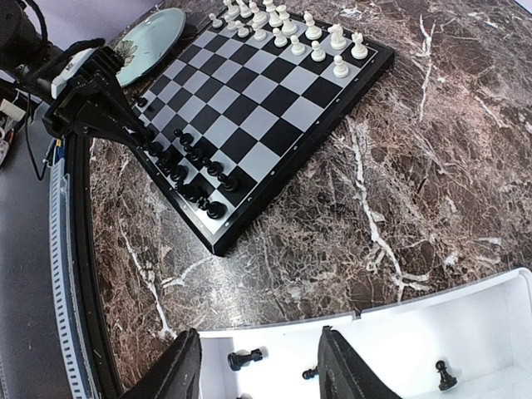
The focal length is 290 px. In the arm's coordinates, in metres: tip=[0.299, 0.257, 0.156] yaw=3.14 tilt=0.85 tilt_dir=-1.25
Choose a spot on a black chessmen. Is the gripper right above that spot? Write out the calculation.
Black chessmen: at (237, 361)
Going straight down, the gripper lands at: (319, 317)
Offset right in the image ≈ -0.069 m
Offset up in the image ≈ -0.039 m
Image right, in the arm's axes = (cos(yaw), sin(yaw)) = (cos(3.14), sin(3.14)) = (-1.000, 0.002)
Image up, in the arm's axes = (-sin(yaw), cos(yaw)) = (-0.002, -1.000)
Move = offset right × image right + offset up × image up = -0.069 × (-1.000, 0.002) + (-0.039) × (-0.002, -1.000) = (0.069, 0.039) m
Goal = tip + move = (0.299, 0.257) + (0.069, 0.039) = (0.368, 0.296) m
Distance to move = √(0.069² + 0.039²) = 0.079 m
Lined up (within 0.02 m)? 0.079 ≥ 0.02, so no
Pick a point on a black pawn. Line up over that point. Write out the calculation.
Black pawn: at (447, 381)
Going straight down, the gripper lands at: (319, 317)
Offset right in the image ≈ 0.105 m
Offset up in the image ≈ -0.062 m
Image right, in the arm's axes = (cos(yaw), sin(yaw)) = (cos(3.14), sin(3.14)) = (-1.000, 0.002)
Image up, in the arm's axes = (-sin(yaw), cos(yaw)) = (-0.002, -1.000)
Move = offset right × image right + offset up × image up = 0.105 × (-1.000, 0.002) + (-0.062) × (-0.002, -1.000) = (-0.105, 0.062) m
Goal = tip + move = (0.299, 0.257) + (-0.105, 0.062) = (0.194, 0.319) m
Distance to move = √((-0.105)² + 0.062²) = 0.122 m
Lined up before the move (within 0.02 m)? 0.122 ≥ 0.02, so no
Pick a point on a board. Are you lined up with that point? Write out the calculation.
Board: at (258, 105)
Going straight down, the gripper lands at: (319, 317)
Offset right in the image ≈ -0.047 m
Offset up in the image ≈ 0.210 m
Image right, in the arm's axes = (cos(yaw), sin(yaw)) = (cos(3.14), sin(3.14)) = (-1.000, 0.002)
Image up, in the arm's axes = (-sin(yaw), cos(yaw)) = (-0.002, -1.000)
Move = offset right × image right + offset up × image up = -0.047 × (-1.000, 0.002) + 0.210 × (-0.002, -1.000) = (0.047, -0.210) m
Goal = tip + move = (0.299, 0.257) + (0.047, -0.210) = (0.346, 0.047) m
Distance to move = √(0.047² + (-0.210)²) = 0.215 m
Lined up (within 0.02 m)? 0.215 ≥ 0.02, so no
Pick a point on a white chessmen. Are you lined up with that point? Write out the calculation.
White chessmen: at (359, 51)
Going straight down, the gripper lands at: (319, 317)
Offset right in the image ≈ 0.071 m
Offset up in the image ≈ 0.250 m
Image right, in the arm's axes = (cos(yaw), sin(yaw)) = (cos(3.14), sin(3.14)) = (-1.000, 0.002)
Image up, in the arm's axes = (-sin(yaw), cos(yaw)) = (-0.002, -1.000)
Move = offset right × image right + offset up × image up = 0.071 × (-1.000, 0.002) + 0.250 × (-0.002, -1.000) = (-0.071, -0.250) m
Goal = tip + move = (0.299, 0.257) + (-0.071, -0.250) = (0.228, 0.007) m
Distance to move = √((-0.071)² + (-0.250)²) = 0.260 m
Lined up (within 0.02 m)? 0.260 ≥ 0.02, so no
